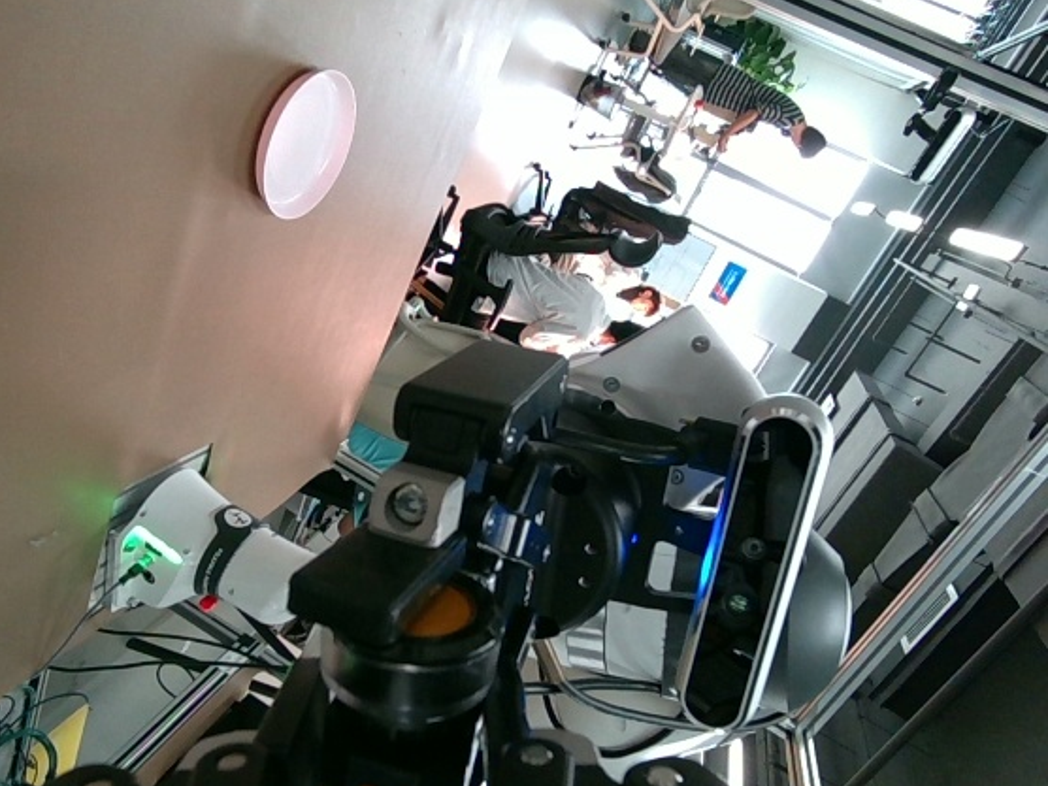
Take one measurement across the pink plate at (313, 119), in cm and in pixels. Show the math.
True size ≈ 19.1 cm
Edges: (277, 216), (332, 70)
Size in the image = √((332 − 277)² + (216 − 70)²) = 156 px
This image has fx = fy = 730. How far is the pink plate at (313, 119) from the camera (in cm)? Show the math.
Distance from the camera = focal length × true size / size in the image = 730 × 19.1 / 156 = 89.4 cm
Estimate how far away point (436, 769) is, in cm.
13.8
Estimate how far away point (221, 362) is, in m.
1.029
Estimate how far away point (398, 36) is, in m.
1.022
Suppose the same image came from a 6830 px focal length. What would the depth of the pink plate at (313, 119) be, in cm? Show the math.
Distance from the camera = focal length × true size / size in the image = 6830 × 19.1 / 156 = 836.2 cm
